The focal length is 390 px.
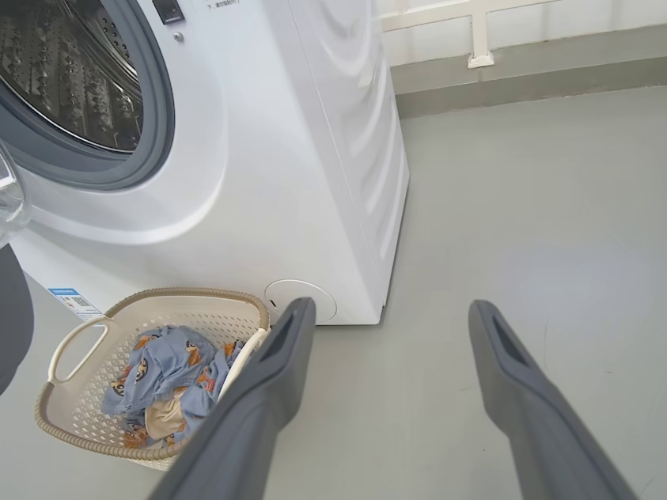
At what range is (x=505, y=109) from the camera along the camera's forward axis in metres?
0.985

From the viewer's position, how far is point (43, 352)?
2.637 ft

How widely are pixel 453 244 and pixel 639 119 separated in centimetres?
54.7

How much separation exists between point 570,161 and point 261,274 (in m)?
0.645

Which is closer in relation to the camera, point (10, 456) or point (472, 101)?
point (10, 456)

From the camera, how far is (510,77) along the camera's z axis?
95.0 centimetres

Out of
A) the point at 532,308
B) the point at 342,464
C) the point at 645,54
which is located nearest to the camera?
the point at 342,464

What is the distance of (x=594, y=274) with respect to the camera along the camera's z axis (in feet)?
1.774

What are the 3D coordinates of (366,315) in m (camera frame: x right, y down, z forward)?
(0.049, 0.094, 0.567)

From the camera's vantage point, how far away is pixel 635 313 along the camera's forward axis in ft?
1.569

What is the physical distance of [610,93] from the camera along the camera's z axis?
0.892 m

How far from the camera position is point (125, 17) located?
1.188 ft

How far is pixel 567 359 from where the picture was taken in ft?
1.534

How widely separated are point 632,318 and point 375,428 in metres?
0.364

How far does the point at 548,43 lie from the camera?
1.044m

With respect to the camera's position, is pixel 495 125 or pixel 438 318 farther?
pixel 495 125

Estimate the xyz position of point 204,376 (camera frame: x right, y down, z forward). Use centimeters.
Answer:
(-16.8, 16.7, 54.3)

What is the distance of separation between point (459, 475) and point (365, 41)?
565 mm

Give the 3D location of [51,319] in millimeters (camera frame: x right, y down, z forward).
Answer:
(-589, 145, 885)

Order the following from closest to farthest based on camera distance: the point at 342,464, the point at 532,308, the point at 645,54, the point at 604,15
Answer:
the point at 342,464, the point at 532,308, the point at 645,54, the point at 604,15

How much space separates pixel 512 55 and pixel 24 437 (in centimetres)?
134.9

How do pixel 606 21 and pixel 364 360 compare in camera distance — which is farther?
pixel 606 21

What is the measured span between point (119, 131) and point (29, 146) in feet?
0.359
